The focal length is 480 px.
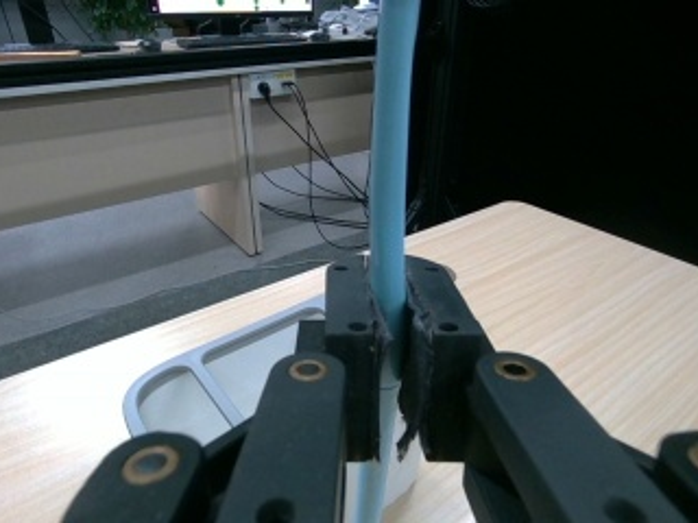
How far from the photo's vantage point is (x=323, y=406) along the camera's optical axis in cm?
6.3

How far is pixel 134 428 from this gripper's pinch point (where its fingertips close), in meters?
0.136

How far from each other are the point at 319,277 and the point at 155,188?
1244 mm

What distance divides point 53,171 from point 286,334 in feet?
4.618

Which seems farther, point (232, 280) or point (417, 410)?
point (232, 280)

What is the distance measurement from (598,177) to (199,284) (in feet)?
4.311

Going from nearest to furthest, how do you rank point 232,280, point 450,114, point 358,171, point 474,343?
point 474,343 → point 450,114 → point 232,280 → point 358,171

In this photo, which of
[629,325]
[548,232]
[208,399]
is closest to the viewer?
[208,399]

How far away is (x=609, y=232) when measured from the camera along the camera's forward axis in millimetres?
1139

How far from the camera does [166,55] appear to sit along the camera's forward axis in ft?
3.231

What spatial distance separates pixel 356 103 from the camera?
181.7 centimetres

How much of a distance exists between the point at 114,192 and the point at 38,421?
1310 mm

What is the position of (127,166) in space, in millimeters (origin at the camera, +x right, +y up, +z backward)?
(-697, 299, -1479)

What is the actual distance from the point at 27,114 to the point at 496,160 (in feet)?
4.302

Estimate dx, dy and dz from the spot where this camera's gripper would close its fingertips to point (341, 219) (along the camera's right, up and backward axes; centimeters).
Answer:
(-4.3, 19.8, -201.2)

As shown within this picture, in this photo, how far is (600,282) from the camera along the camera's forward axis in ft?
1.658

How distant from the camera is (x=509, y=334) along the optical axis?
42.9 cm

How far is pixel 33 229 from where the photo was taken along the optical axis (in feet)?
6.866

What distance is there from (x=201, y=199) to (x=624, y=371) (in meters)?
2.064

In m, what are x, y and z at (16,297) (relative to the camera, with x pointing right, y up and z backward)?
(-1.165, -0.126, -1.635)

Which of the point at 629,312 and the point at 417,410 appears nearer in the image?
the point at 417,410

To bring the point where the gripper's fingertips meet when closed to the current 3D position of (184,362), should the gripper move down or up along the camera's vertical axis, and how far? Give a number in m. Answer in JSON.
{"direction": "down", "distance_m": 0.041}

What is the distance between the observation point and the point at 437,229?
2.029 feet

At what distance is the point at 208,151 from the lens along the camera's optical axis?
1608mm

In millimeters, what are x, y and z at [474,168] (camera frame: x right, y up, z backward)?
(387, 286, -1465)

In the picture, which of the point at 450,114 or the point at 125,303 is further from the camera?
the point at 125,303

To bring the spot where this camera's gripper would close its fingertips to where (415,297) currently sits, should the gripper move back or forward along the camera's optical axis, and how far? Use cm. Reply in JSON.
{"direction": "back", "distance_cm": 2.0}
